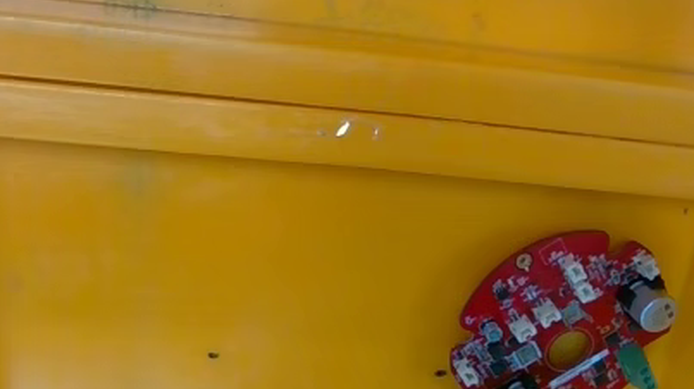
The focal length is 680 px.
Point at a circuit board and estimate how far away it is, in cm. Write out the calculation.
Location: (519, 324)
Edges: (452, 365), (665, 291)
Size in pixels = √((665 - 452)² + (365 - 291)²) = 225 px
Real size ≈ 8.7 cm
Distance = focal length × real size / size in pixels = 680 × 8.7 / 225 = 26.3 cm
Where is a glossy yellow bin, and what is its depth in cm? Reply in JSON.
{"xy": [238, 117], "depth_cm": 18.1}
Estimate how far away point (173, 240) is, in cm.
25.7
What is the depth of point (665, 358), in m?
0.29
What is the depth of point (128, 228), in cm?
25.3
